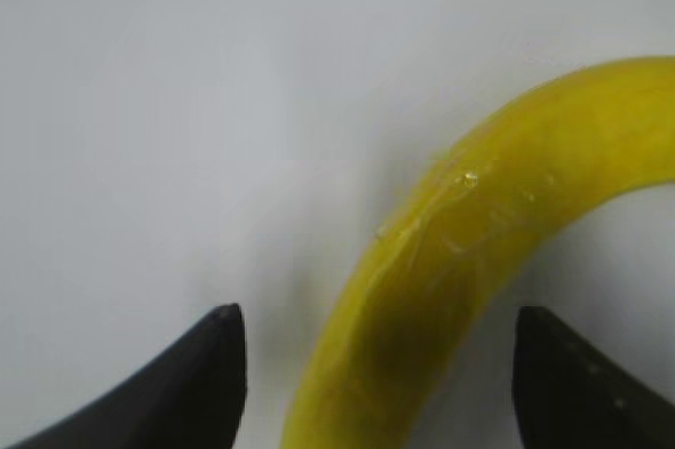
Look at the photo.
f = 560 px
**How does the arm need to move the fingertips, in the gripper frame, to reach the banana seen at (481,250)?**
Looks like 1.0 inches right, 0.4 inches up and 1.0 inches forward.

